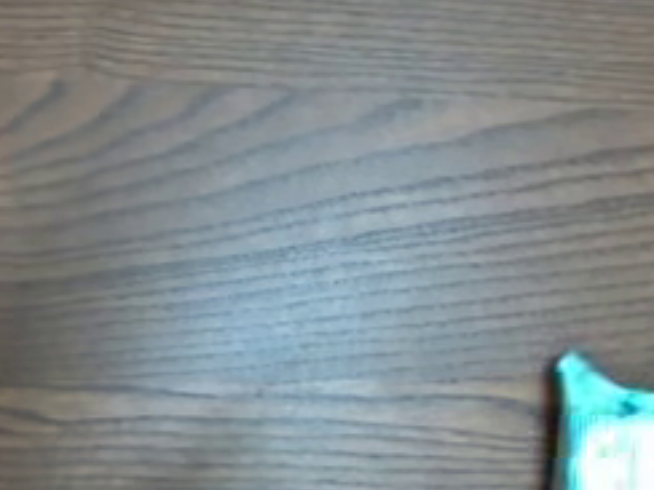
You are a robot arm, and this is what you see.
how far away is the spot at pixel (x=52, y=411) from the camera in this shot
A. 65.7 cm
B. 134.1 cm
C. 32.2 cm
C
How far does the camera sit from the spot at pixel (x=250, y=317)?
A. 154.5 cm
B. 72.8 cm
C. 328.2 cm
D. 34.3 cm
D
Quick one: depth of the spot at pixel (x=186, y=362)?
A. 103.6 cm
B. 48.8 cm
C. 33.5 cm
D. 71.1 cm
C
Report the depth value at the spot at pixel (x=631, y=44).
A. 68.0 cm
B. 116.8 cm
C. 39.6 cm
C
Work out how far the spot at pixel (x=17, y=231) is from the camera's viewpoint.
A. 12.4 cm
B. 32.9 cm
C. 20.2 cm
B
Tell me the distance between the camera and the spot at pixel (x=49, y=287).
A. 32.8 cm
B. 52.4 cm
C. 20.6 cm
A
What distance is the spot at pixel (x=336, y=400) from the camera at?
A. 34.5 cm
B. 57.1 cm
A
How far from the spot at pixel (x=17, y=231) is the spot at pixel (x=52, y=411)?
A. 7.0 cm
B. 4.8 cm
A
